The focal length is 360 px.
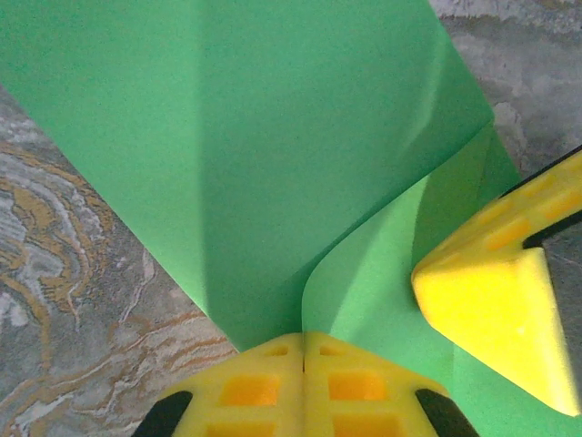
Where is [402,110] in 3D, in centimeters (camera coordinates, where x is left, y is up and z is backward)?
(-3.0, 3.0, -9.8)

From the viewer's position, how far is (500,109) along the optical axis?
0.109m

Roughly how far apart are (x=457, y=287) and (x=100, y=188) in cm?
8.4

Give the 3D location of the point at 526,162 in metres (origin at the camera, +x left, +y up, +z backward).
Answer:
(-0.073, 0.018, -0.113)

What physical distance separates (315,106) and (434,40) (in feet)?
0.137

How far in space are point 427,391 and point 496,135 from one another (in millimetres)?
81

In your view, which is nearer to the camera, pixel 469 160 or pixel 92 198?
pixel 92 198

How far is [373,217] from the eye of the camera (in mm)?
96

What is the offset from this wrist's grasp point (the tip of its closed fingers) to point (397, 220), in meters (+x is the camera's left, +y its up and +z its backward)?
(-0.027, 0.035, -0.005)

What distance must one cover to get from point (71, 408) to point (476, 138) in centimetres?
12.6

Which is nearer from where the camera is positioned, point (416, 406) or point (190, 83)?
point (416, 406)

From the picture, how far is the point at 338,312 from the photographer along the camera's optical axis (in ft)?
0.312

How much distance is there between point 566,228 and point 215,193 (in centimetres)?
7.1

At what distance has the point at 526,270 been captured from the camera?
0.213ft

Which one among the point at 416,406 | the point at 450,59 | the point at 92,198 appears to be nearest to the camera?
the point at 416,406

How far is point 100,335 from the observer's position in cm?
8.1

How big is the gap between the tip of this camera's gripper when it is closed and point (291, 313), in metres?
0.011

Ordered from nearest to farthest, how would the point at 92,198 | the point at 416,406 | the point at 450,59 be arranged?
the point at 416,406 < the point at 92,198 < the point at 450,59

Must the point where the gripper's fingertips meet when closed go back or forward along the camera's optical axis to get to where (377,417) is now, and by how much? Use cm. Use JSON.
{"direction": "back", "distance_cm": 3.5}

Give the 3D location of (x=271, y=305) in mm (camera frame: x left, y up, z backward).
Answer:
(6, -22, -91)

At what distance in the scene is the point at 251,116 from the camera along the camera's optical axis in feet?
0.286

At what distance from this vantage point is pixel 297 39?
0.294 ft

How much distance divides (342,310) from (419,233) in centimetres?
3.1

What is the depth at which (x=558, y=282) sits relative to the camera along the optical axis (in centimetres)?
6.4

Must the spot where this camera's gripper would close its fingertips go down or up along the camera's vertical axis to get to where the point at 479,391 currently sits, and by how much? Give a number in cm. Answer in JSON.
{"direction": "down", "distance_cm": 1.9}

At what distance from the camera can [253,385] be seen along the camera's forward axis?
0.237 ft

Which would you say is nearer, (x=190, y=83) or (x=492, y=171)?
(x=190, y=83)
